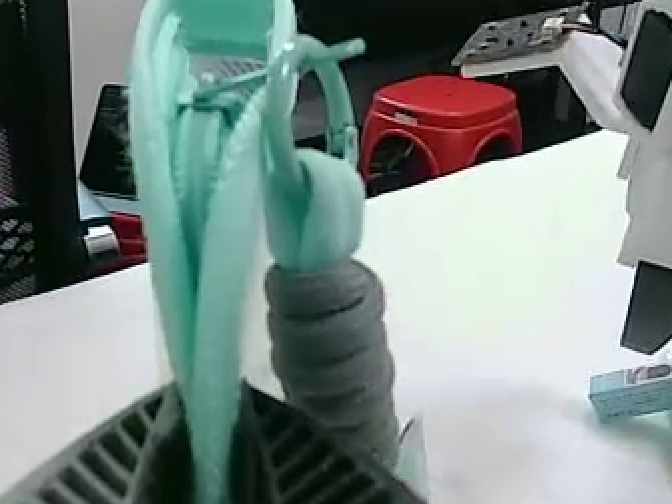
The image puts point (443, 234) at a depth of 55 cm.
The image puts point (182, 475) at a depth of 12 cm.
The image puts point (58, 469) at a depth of 11 cm.
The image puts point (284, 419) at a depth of 13 cm.
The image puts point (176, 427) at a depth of 12 cm.
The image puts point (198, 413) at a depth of 12 cm.
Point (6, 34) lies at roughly 66 cm from the camera.
